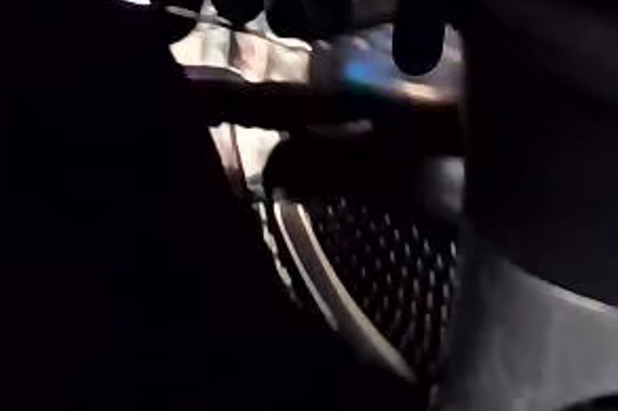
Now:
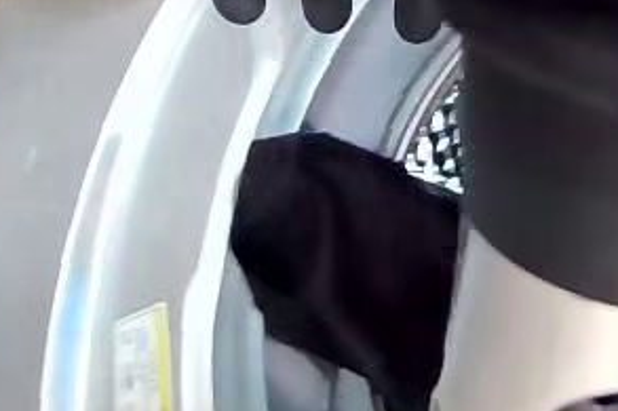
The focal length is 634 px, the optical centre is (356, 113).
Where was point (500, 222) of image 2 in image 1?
on the gripper
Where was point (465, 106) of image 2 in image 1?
on the gripper
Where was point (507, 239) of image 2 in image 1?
on the gripper
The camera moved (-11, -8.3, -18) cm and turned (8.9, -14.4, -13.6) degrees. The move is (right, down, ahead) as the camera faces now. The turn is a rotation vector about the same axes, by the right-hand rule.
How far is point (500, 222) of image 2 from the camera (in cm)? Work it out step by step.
In image 1: it moves with the camera, so can't triangulate
Estimated depth ≈ 7.4 cm
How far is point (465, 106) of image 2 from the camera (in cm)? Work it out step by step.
In image 1: it moves with the camera, so can't triangulate
Estimated depth ≈ 7.2 cm
